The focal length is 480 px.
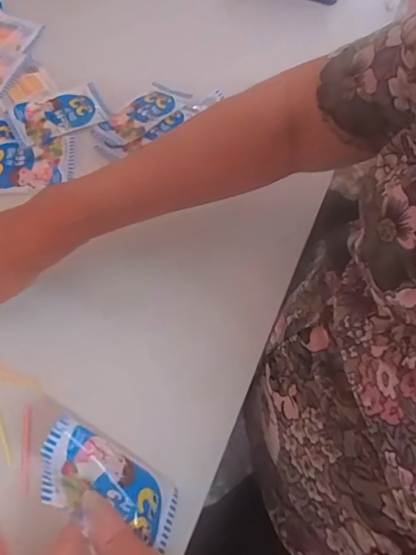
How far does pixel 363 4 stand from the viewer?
70.0cm

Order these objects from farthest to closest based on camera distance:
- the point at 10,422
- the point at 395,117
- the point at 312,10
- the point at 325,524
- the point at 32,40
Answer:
1. the point at 312,10
2. the point at 32,40
3. the point at 10,422
4. the point at 325,524
5. the point at 395,117

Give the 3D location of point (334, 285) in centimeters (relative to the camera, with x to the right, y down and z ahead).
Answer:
(9.5, 0.4, 36.5)

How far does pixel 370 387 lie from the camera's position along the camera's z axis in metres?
0.276

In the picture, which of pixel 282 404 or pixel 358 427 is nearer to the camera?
pixel 358 427

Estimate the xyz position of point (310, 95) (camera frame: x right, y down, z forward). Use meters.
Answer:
(0.072, -0.129, 0.330)

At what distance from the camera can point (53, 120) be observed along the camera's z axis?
49.2 cm

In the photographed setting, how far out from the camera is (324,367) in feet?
1.098

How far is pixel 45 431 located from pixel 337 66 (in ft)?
1.092

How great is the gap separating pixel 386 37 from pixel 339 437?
0.823ft

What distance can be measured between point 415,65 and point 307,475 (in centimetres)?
26.6

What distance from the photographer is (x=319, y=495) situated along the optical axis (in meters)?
0.331

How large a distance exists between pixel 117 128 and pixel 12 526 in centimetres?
35.1

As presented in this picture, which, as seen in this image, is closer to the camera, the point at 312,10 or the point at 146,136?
the point at 146,136

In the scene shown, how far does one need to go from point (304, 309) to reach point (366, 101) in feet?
0.513

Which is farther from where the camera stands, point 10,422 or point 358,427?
point 10,422

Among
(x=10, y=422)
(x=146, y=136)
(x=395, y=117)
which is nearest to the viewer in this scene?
(x=395, y=117)

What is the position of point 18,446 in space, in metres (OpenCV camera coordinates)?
(-0.139, 0.122, 0.367)

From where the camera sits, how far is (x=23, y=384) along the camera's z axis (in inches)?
15.03

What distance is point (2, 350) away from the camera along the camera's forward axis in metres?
0.389

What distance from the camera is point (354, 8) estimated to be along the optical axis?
70.4cm

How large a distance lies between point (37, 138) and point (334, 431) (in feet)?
1.258

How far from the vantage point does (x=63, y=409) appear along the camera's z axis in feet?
1.251
